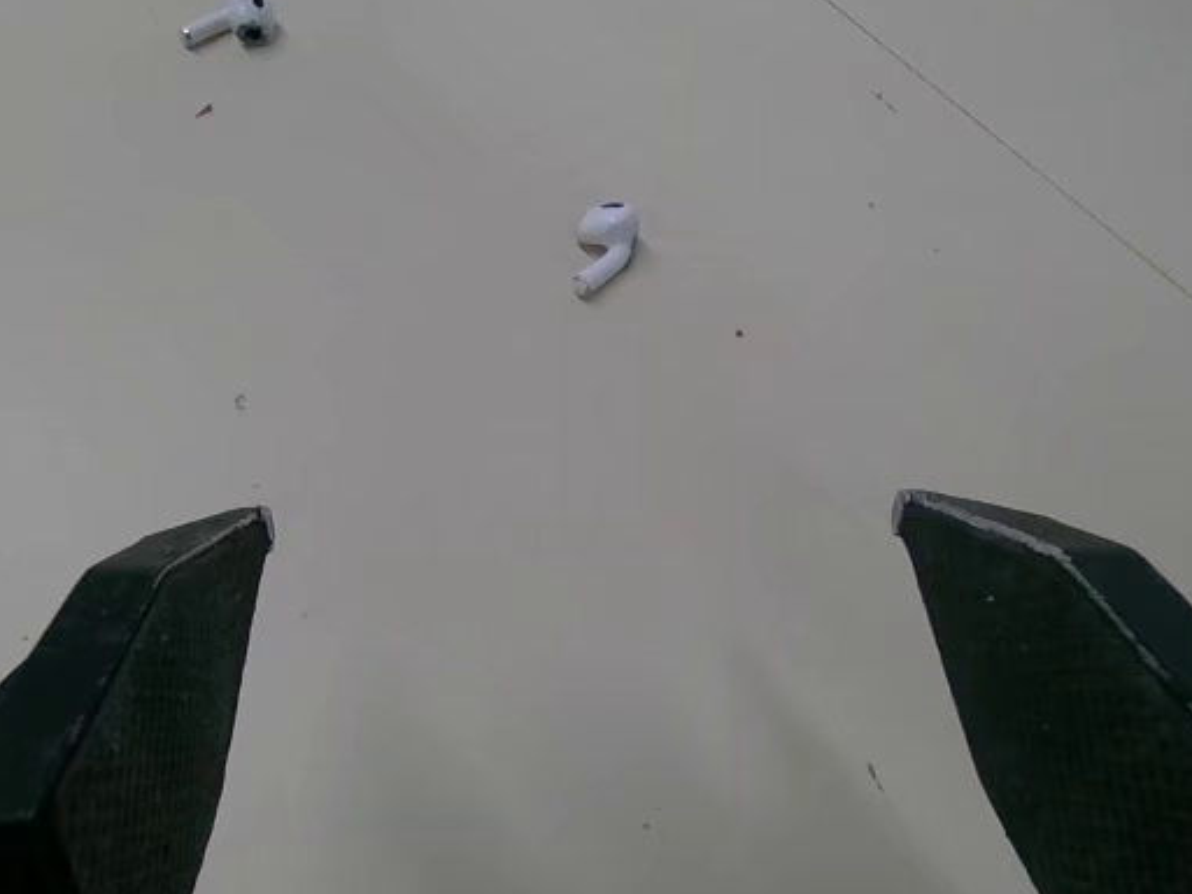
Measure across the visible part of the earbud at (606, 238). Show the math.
Real size ≈ 2.3 cm
Edges: (602, 284), (610, 203)
Size in the image = √((610 - 602)² + (284 - 203)²) = 81 px
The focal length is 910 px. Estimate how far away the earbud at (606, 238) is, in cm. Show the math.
Depth = focal length × real size / size in the image = 910 × 2.3 / 81 = 25.8 cm
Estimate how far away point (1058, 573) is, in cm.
7.4
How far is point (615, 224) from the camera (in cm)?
24.9
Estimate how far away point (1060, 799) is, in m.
0.073
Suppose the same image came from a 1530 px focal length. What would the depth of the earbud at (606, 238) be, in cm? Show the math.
Depth = focal length × real size / size in the image = 1530 × 2.3 / 81 = 43.4 cm
